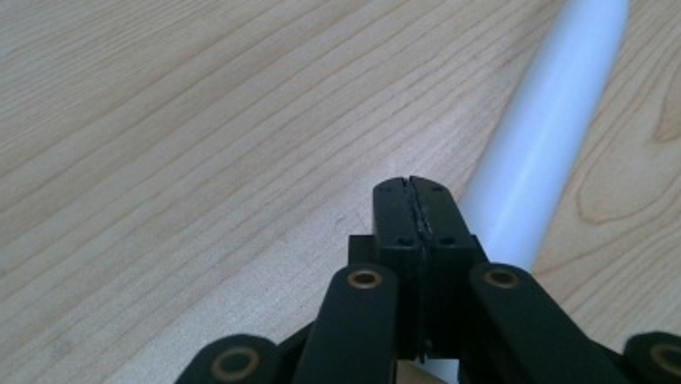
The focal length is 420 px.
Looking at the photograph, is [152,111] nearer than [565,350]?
No

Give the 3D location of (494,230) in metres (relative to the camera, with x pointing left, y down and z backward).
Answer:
(-0.038, 0.009, -0.101)

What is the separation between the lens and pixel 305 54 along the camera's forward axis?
0.15m

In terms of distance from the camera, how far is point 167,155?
0.466 ft

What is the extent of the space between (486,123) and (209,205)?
0.10m

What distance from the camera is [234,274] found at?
0.419ft

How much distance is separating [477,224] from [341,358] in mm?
58

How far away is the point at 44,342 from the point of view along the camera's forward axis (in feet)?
0.40

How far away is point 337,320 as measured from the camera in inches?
2.50

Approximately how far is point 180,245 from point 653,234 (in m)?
0.15

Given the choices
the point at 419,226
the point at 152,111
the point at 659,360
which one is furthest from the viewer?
the point at 152,111

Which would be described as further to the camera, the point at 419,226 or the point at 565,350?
the point at 419,226

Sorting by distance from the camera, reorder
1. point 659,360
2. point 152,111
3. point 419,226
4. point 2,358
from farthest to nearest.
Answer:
point 152,111, point 2,358, point 419,226, point 659,360

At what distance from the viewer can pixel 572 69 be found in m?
0.13

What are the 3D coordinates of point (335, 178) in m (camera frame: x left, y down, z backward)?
(0.001, -0.004, -0.137)

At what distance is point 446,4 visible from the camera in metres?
0.16

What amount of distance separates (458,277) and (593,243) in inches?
2.97

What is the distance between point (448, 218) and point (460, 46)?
9.4 cm

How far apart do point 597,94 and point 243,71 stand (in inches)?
4.79

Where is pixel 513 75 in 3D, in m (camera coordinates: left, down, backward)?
(-0.064, -0.043, -0.148)

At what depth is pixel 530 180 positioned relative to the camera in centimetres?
12.0

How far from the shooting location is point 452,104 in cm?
14.5

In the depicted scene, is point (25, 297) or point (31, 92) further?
point (31, 92)
